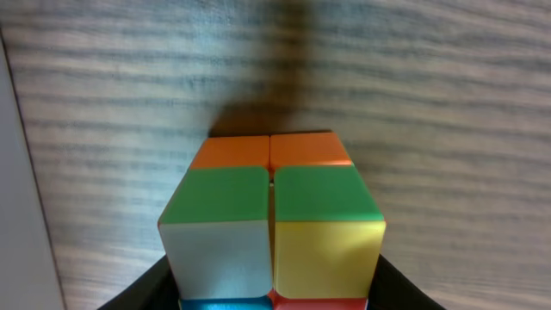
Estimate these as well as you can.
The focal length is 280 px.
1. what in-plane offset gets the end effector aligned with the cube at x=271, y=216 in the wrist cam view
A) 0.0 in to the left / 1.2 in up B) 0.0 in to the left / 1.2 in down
A)
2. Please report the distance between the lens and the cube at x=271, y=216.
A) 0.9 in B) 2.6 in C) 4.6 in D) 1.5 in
B)
